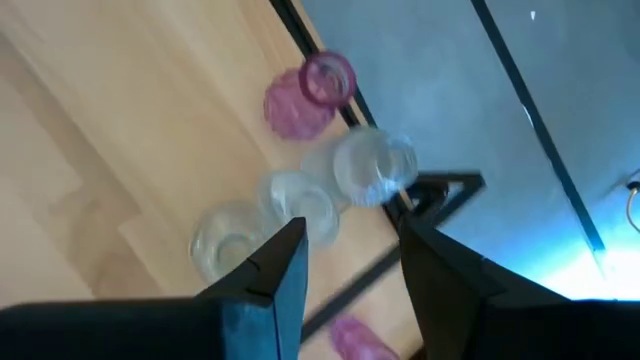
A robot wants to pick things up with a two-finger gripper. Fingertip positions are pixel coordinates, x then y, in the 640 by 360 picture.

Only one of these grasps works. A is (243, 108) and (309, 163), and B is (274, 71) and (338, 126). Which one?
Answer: B

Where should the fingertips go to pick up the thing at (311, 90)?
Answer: [[274, 68], [340, 126]]

